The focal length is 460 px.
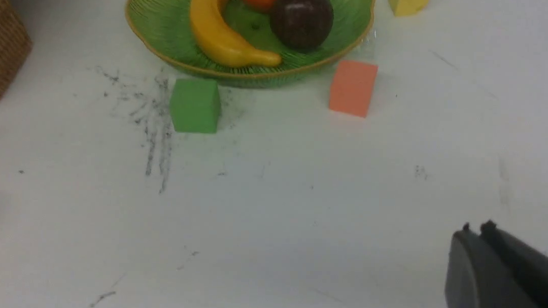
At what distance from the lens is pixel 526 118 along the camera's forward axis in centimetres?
40.3

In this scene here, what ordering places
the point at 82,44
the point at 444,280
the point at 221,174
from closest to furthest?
1. the point at 444,280
2. the point at 221,174
3. the point at 82,44

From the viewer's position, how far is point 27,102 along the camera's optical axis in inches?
17.02

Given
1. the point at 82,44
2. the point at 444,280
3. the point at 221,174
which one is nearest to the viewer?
the point at 444,280

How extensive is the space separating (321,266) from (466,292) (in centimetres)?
24.1

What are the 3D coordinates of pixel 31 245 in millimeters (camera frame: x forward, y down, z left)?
(341, 65, 173)

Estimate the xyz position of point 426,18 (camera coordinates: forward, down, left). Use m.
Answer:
(0.497, -0.149, -0.167)

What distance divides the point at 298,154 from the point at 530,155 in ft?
0.639

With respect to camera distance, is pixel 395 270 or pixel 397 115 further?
pixel 397 115

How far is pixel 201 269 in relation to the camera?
32.3 centimetres

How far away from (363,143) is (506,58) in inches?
7.54

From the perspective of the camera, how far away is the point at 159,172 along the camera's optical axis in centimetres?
37.7

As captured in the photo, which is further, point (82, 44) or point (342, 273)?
point (82, 44)

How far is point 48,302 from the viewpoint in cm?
31.3

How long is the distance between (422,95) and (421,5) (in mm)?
132

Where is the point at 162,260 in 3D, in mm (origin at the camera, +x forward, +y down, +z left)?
(329, 74, 78)

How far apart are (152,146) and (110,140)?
0.037m

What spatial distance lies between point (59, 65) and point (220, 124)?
18.1 cm

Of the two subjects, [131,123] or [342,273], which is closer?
[342,273]

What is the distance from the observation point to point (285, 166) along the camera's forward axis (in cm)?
37.7

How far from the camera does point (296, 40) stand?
1.434 feet

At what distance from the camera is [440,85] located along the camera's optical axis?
1.417 feet

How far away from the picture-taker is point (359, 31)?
443 millimetres
